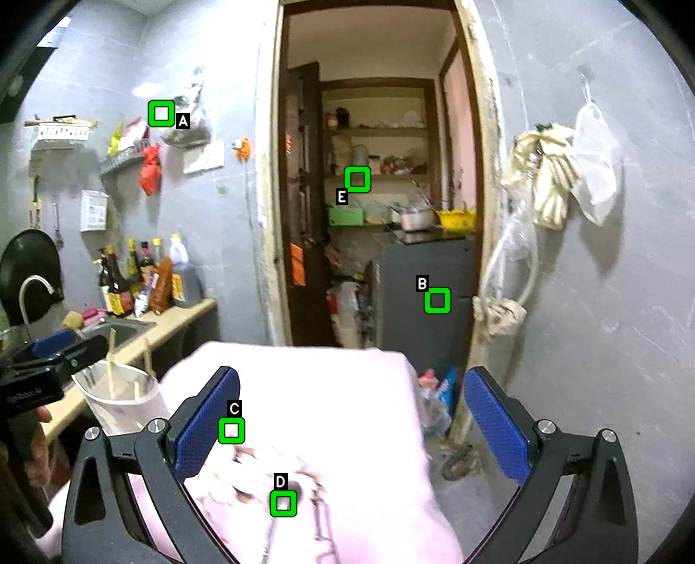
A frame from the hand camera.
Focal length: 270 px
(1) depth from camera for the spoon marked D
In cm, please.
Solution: about 22.4cm
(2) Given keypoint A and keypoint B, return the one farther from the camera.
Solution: keypoint B
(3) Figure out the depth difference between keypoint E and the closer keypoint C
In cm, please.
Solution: about 163.3cm
